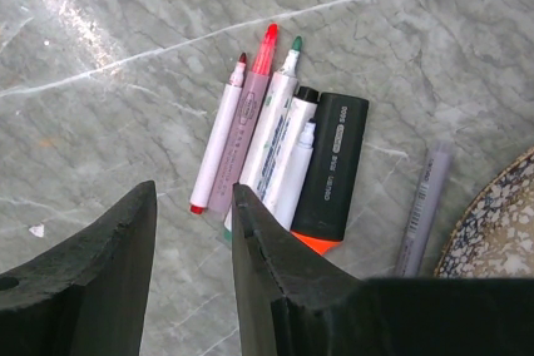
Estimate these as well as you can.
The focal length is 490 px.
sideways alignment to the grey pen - right by 12 cm
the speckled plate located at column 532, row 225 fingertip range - 19 cm
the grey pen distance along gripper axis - 7 cm
